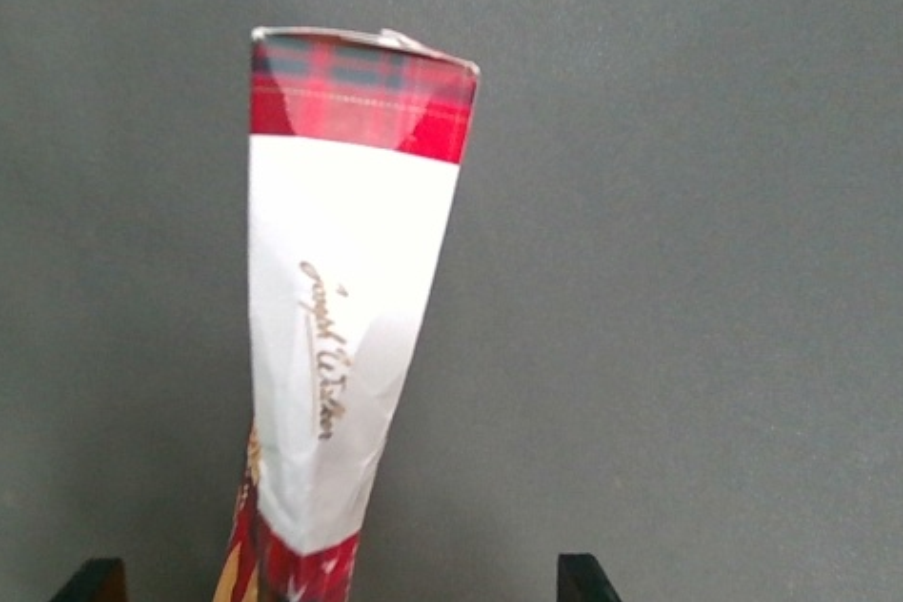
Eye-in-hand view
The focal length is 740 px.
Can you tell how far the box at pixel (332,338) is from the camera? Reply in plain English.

Roughly 12.9 cm from the viewpoint.

